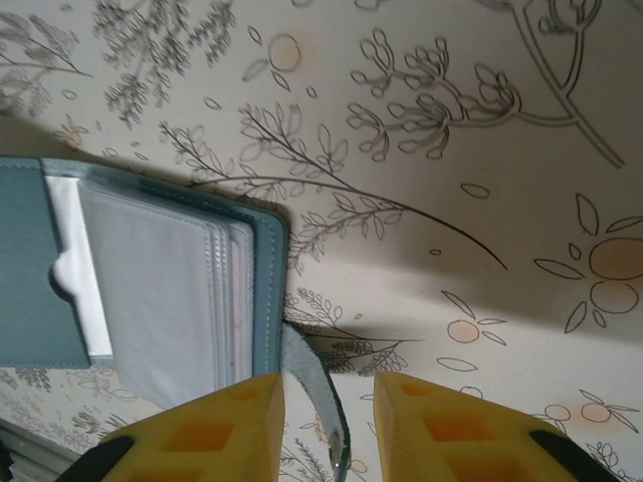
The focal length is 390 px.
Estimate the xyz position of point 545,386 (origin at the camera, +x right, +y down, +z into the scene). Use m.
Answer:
(0.061, 0.041, 0.108)

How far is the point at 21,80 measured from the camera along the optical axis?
143mm

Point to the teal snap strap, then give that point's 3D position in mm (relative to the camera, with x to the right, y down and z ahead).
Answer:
[311,387], at (-4, 49, 132)

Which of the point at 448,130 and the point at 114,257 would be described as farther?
the point at 114,257

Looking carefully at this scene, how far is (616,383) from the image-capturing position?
100mm

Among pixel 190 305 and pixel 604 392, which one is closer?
pixel 604 392

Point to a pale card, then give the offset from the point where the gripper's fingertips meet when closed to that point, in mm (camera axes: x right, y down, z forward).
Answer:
[88,302], offset (-104, -8, 77)

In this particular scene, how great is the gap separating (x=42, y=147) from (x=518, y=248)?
0.570 ft

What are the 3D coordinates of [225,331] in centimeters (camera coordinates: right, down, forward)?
(-3.5, 3.2, 13.7)

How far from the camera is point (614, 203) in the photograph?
8.4 cm

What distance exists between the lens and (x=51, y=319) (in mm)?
171

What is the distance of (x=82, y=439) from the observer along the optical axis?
260 mm

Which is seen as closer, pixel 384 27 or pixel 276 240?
pixel 384 27

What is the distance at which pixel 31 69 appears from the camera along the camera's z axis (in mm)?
138

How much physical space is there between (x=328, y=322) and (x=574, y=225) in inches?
3.01

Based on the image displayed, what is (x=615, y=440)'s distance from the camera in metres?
0.11

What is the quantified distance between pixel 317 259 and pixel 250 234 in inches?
0.87

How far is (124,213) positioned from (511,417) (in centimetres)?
12.3

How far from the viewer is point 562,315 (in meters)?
0.10
